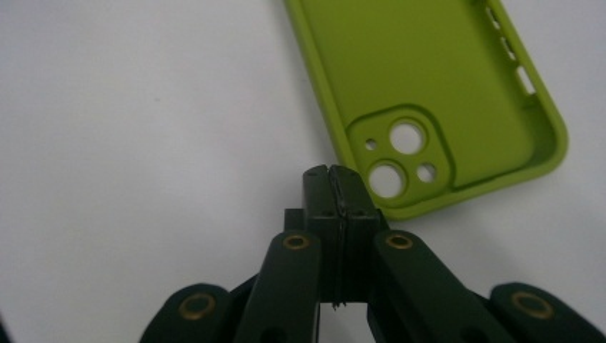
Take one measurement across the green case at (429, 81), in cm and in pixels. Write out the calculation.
Actual size ≈ 8.5 cm
Endpoints: (325, 117), (524, 50)
Size in pixels = √((524 - 325)² + (117 - 50)²) = 210 px
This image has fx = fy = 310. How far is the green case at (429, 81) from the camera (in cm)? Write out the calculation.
Distance from the camera = focal length × actual size / size in pixels = 310 × 8.5 / 210 = 12.5 cm
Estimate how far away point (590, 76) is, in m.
0.12
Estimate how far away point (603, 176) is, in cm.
11.4
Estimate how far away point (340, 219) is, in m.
0.07
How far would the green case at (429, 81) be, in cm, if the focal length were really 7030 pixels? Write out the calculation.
Distance from the camera = focal length × actual size / size in pixels = 7030 × 8.5 / 210 = 284.5 cm
